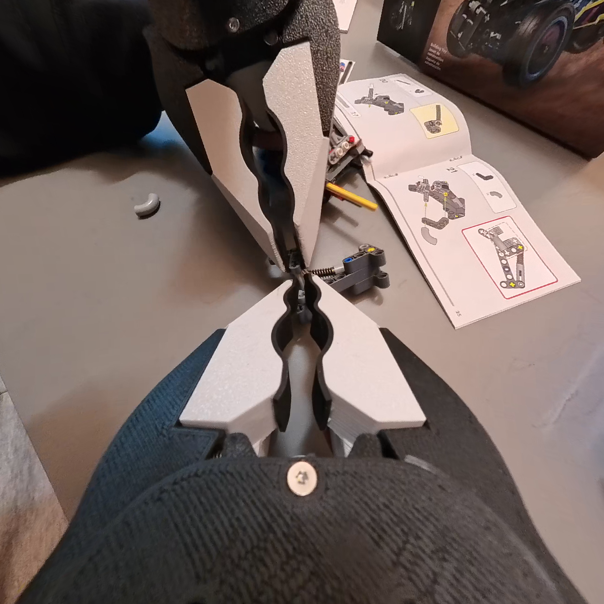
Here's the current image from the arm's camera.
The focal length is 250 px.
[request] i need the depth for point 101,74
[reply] approx. 0.182 meters
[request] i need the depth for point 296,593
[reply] approx. 0.037 meters
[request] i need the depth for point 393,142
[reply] approx. 0.215 meters
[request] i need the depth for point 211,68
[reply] approx. 0.123 meters
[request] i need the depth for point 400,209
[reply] approx. 0.196 meters
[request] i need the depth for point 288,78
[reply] approx. 0.120 meters
